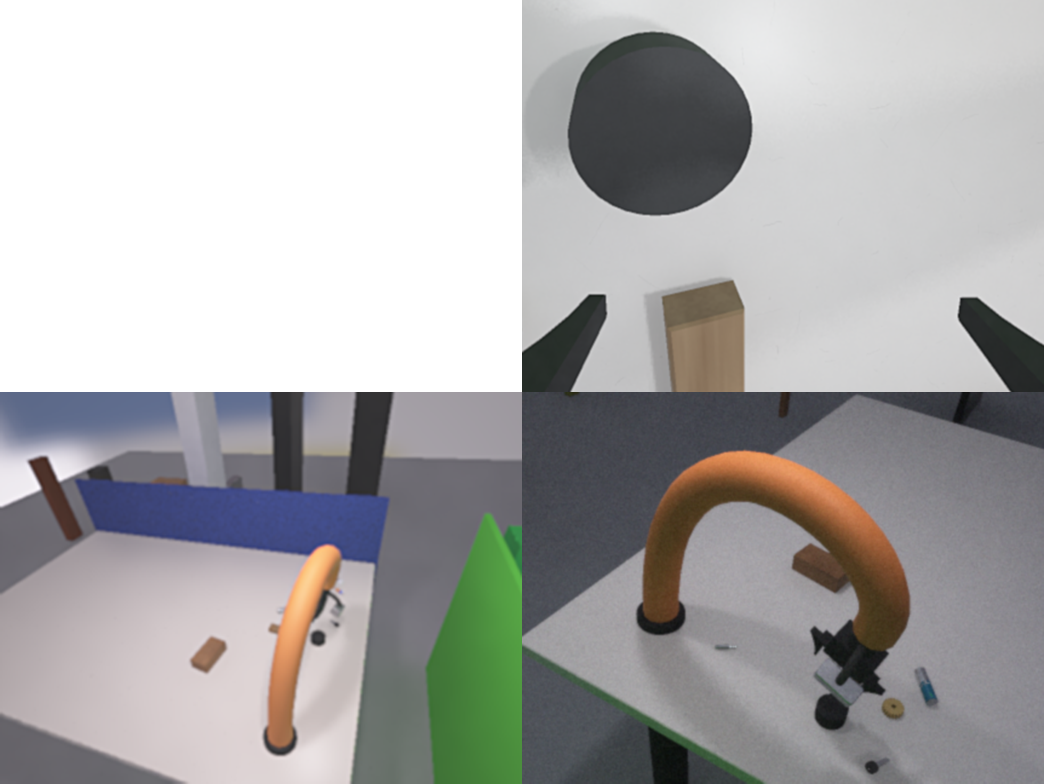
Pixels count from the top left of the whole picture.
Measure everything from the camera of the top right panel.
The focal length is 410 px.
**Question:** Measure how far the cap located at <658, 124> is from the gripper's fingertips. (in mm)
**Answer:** 59 millimeters away.

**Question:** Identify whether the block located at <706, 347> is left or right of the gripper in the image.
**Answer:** Left, no doubt.

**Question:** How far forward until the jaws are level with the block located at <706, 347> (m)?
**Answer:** That'd be 0.057 meters.

